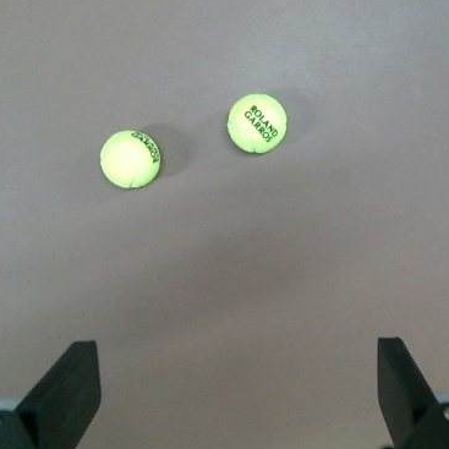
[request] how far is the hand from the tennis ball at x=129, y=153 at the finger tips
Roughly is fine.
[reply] 40cm
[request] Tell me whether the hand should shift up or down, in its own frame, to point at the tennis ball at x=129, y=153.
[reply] up
